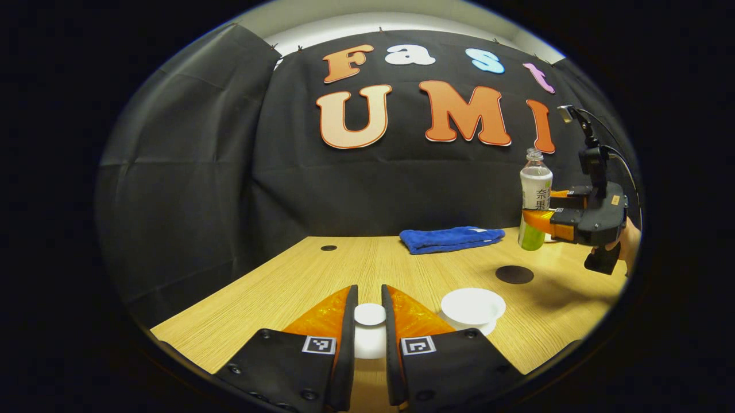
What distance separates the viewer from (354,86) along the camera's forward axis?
2.149 feet

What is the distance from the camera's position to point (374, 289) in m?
0.35

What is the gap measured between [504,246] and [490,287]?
1.023 feet

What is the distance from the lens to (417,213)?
713 mm

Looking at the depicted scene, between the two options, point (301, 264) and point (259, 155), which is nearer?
point (301, 264)

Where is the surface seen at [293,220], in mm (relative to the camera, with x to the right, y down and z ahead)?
(-345, 58, 794)

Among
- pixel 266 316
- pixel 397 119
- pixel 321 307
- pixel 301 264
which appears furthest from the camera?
pixel 397 119

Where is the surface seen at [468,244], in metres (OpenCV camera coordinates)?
(0.343, 0.135, 0.553)

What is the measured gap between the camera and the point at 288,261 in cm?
48.8

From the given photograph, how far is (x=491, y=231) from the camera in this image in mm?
584

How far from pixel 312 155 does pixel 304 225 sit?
1.153 ft

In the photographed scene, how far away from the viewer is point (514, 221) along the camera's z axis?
2.103 ft

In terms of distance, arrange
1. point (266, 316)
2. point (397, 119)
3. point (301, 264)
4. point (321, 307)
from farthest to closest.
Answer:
1. point (397, 119)
2. point (301, 264)
3. point (266, 316)
4. point (321, 307)

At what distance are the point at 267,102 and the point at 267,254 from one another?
2.907 ft

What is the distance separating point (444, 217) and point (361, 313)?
0.67m

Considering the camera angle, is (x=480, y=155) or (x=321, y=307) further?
(x=480, y=155)

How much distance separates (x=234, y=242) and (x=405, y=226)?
705 millimetres

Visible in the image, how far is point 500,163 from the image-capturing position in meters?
0.60

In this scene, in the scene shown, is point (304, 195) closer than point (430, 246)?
No

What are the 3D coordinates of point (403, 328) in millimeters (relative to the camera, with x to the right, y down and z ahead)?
(21, 82, 87)

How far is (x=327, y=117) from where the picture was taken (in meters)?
0.70

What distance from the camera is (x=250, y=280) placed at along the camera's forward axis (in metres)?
0.35

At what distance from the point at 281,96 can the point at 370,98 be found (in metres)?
0.46
